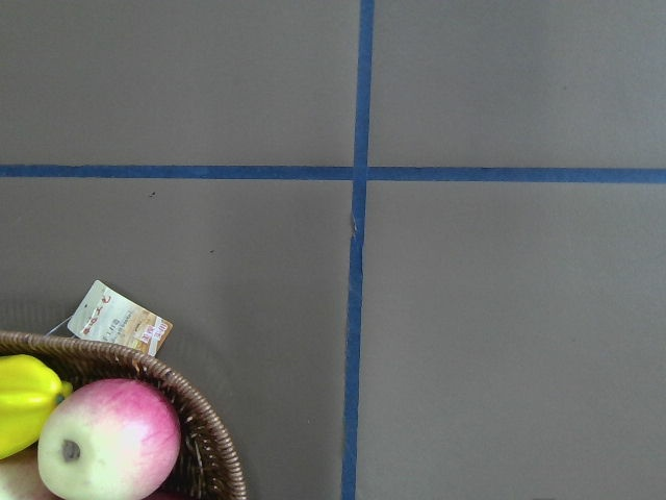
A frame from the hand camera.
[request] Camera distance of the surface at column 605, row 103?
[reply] ~32.0cm.
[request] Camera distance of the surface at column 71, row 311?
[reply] ~37.8cm.
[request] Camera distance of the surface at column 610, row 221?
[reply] ~31.9cm.
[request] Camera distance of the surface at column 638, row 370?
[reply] ~31.6cm.
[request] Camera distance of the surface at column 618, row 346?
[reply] ~31.8cm.
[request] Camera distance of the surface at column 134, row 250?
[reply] ~37.1cm.
